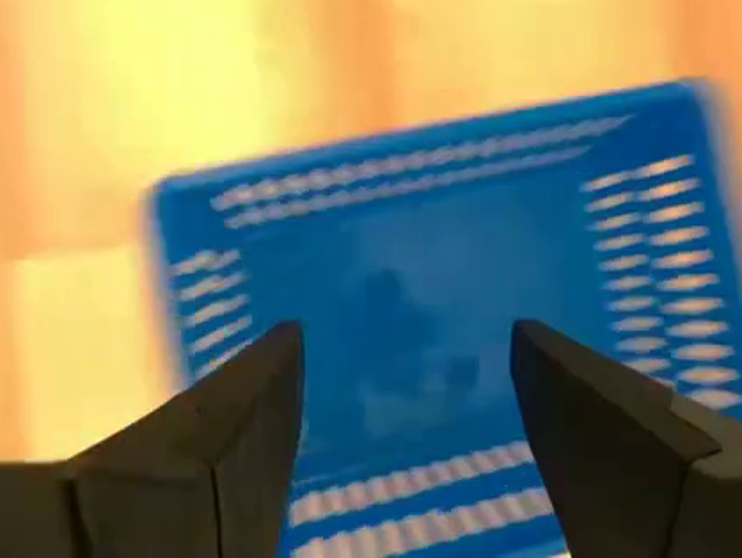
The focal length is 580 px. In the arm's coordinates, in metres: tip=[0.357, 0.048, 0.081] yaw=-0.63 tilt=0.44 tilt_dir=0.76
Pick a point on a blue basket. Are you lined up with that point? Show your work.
Blue basket: pixel (423, 235)
Going straight down, the gripper lands at: (373, 316)
Error right in the picture ≈ 0.017 m
Error up in the picture ≈ 0.027 m
Picture right, in the arm's axes = (cos(yaw), sin(yaw)) = (cos(-0.63), sin(-0.63)) = (0.808, -0.589)
Picture up, in the arm's axes = (-sin(yaw), cos(yaw)) = (0.589, 0.808)
Move = error right × picture right + error up × picture up = 0.017 × (0.808, -0.589) + 0.027 × (0.589, 0.808) = (0.030, 0.012) m
New position = tip + move = (0.357, 0.048) + (0.030, 0.012) = (0.387, 0.060) m
Length of the move = √(0.030² + 0.012²) = 0.032 m
Lined up (within 0.02 m)? 0.032 ≥ 0.02, so no
